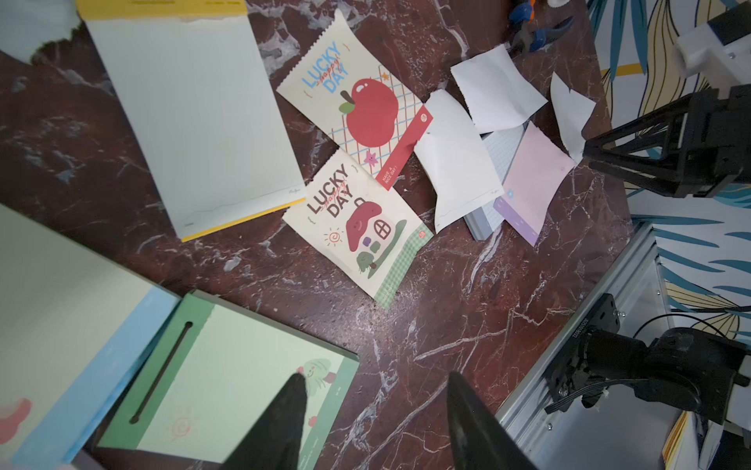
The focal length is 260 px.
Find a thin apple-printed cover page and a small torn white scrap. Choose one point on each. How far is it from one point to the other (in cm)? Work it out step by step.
Thin apple-printed cover page: pixel (345, 92), depth ~ 23.3 cm
Small torn white scrap: pixel (502, 98), depth ~ 30.0 cm
Gap in the image plane ~ 17.3 cm
Depth gap = 30.0 - 23.3 = 6.7 cm
Total distance = sqrt(gap in the image plane**2 + depth gap**2) = sqrt(17.3**2 + 6.7**2) = 18.6 cm
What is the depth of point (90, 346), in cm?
14.7
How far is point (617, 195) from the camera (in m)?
0.48
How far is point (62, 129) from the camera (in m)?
0.16
